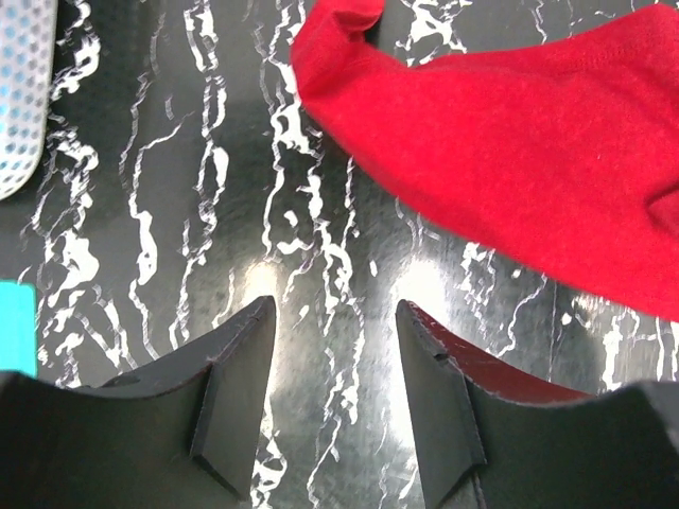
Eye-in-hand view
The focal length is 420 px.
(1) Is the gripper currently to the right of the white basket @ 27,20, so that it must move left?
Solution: Yes
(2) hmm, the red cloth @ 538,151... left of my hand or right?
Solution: right
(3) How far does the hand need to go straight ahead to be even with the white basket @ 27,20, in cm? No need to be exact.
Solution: 19
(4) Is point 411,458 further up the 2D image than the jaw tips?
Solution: No
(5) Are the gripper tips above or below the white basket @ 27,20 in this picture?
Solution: Below
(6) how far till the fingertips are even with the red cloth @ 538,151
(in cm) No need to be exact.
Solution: 14
